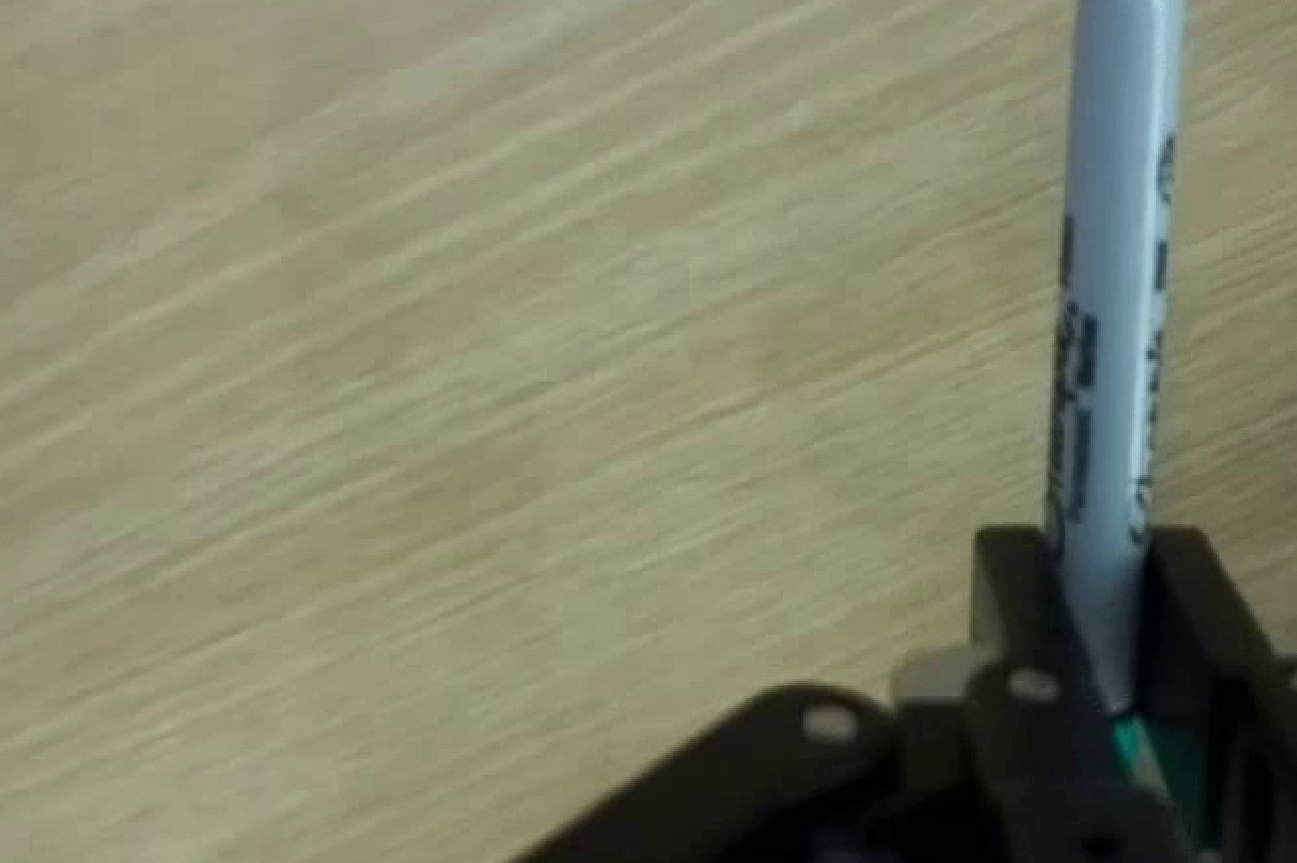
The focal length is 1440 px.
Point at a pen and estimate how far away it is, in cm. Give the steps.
Position in the image: (1123, 85)
Endpoints: (1060, 311), (1162, 317)
Apparent size = √((1162 - 1060)² + (317 - 311)²) = 102 px
Physical size ≈ 1.1 cm
Depth = focal length × physical size / apparent size = 1440 × 1.1 / 102 = 15.5 cm
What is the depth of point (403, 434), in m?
0.24
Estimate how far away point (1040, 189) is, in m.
0.23
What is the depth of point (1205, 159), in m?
0.23
